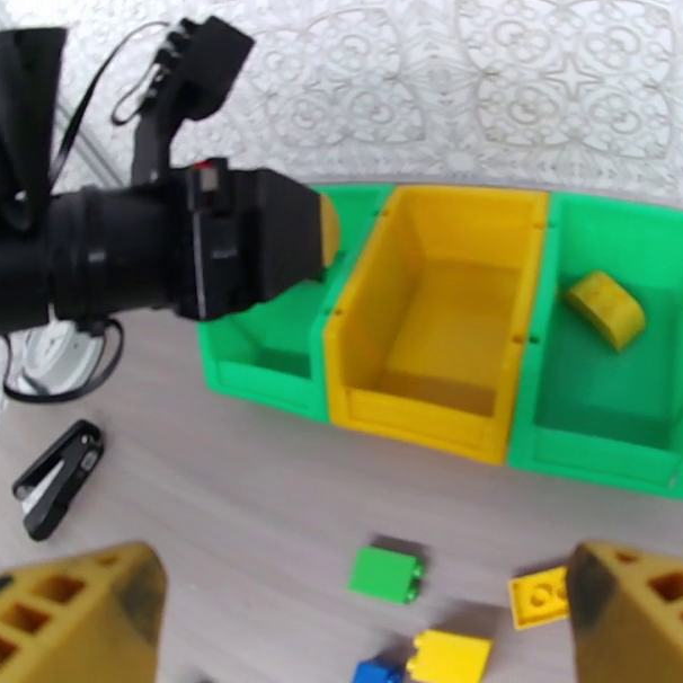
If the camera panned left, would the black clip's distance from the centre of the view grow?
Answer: No
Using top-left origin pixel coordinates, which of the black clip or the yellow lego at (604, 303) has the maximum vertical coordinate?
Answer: The black clip
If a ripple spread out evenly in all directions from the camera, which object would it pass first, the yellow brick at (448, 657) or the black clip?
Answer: The yellow brick
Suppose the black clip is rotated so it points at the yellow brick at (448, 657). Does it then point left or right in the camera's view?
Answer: Right
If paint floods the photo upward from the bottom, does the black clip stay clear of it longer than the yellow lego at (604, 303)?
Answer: No
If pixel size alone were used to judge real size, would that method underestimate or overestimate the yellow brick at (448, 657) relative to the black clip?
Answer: Overestimate
